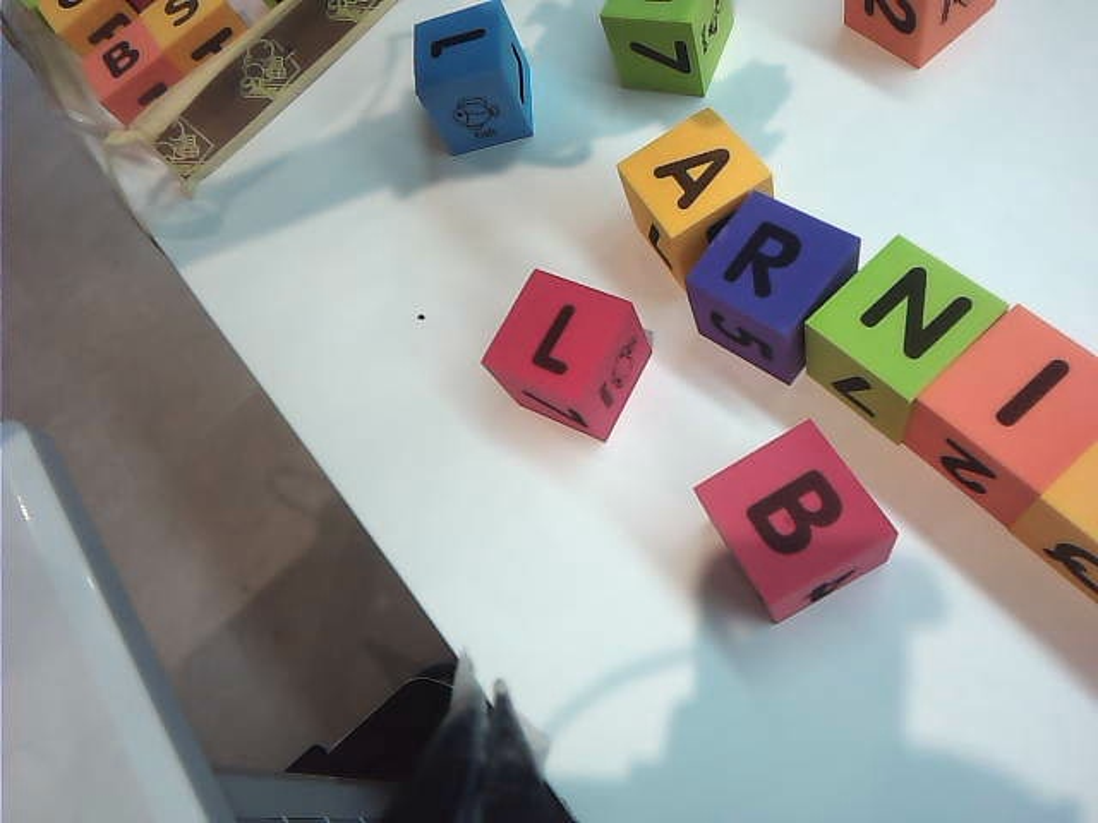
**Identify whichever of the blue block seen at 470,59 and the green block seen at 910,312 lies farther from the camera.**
The blue block is farther.

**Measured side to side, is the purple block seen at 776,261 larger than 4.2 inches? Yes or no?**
No

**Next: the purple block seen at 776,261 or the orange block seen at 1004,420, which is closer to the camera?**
the orange block

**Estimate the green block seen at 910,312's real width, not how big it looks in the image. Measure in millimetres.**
Just about 65 millimetres.

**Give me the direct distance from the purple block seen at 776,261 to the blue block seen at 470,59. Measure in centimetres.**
About 20 centimetres, straight-line.

